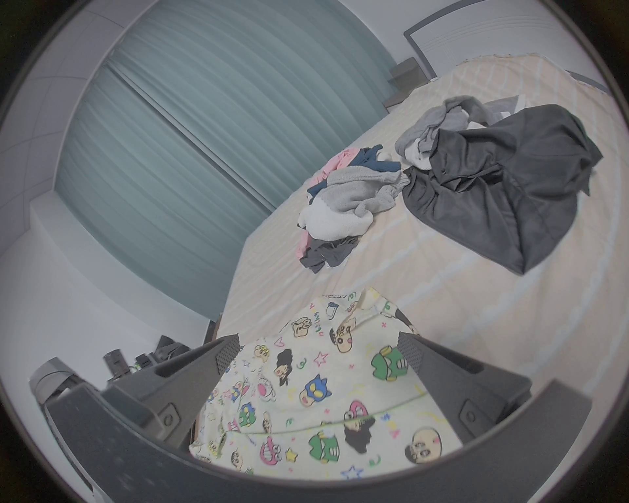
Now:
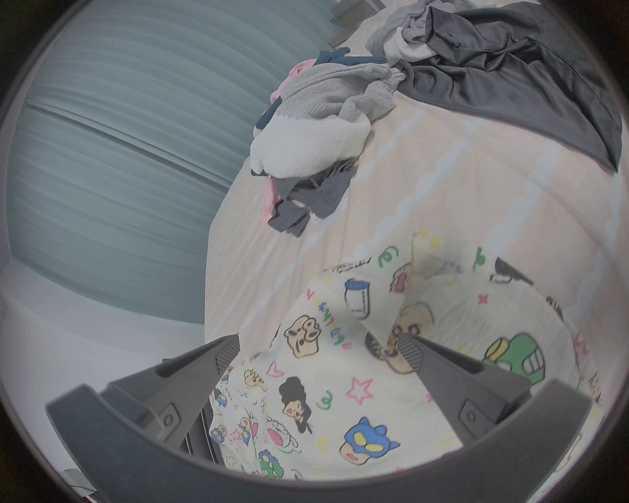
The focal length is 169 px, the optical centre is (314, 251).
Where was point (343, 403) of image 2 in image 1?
[310, 365]
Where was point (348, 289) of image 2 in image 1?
[329, 306]
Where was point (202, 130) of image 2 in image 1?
[262, 158]
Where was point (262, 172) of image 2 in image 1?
[304, 227]
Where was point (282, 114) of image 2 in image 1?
[324, 201]
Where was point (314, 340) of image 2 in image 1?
[306, 328]
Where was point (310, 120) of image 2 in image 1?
[337, 212]
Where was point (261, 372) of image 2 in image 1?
[270, 344]
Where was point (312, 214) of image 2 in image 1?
[326, 263]
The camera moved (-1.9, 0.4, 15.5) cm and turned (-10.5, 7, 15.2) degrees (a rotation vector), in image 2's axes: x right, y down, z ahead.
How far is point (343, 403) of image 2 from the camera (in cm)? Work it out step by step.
Match in image 1: (310, 365)
Lens distortion: too large to triangulate
Depth by eye ≈ 11.3 cm
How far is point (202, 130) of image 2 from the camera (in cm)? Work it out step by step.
Match in image 1: (262, 158)
Lens distortion: too large to triangulate
Depth by eye ≈ 81.6 cm
